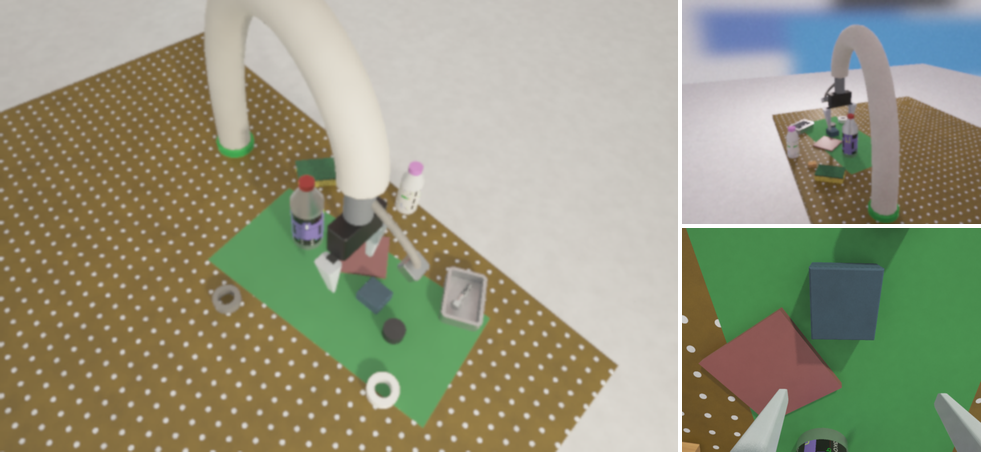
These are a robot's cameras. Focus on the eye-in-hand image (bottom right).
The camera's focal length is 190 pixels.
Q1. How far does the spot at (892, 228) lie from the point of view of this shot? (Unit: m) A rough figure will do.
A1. It's 0.14 meters away.

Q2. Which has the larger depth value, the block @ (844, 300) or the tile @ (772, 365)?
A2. The tile, by depth.

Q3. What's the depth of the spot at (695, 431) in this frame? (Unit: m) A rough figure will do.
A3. Maybe 0.24 meters.

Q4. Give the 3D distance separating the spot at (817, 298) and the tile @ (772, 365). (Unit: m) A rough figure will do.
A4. My estimate is 0.09 meters.

